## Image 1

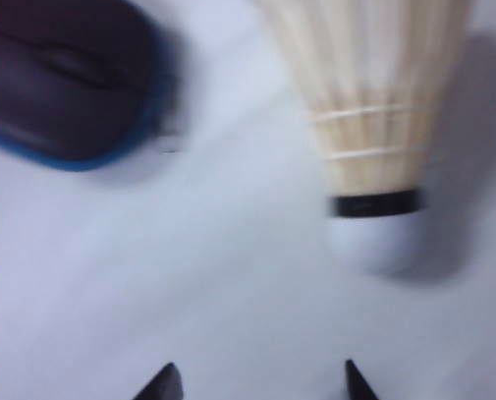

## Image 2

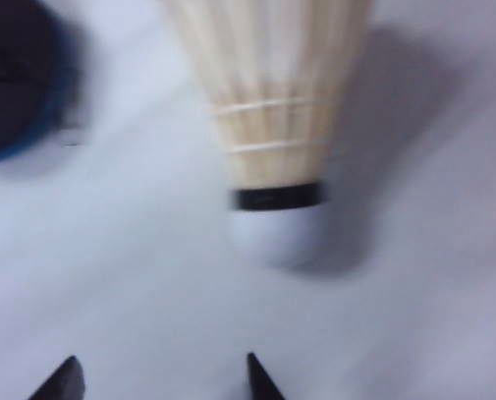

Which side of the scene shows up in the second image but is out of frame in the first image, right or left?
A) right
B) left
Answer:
A)
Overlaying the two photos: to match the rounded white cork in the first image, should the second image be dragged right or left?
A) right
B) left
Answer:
A)
